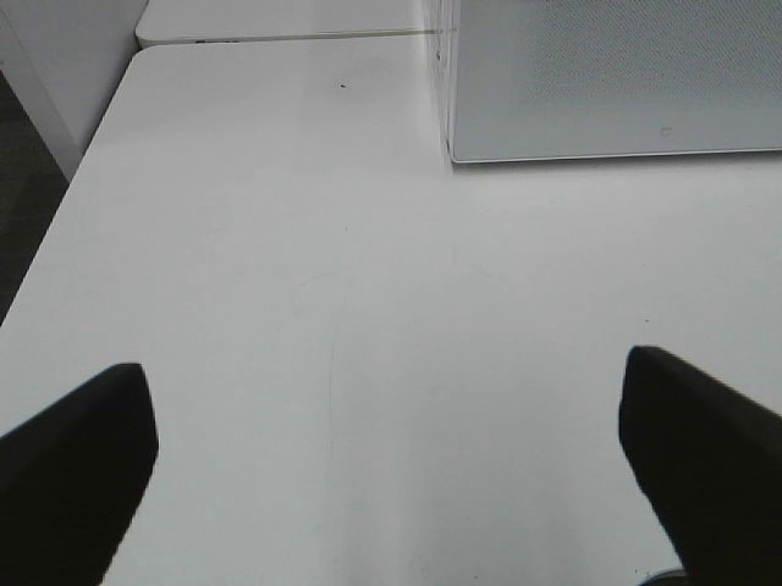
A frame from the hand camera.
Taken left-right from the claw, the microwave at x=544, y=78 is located 13 centimetres right.
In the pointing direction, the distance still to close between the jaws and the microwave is 39 centimetres.
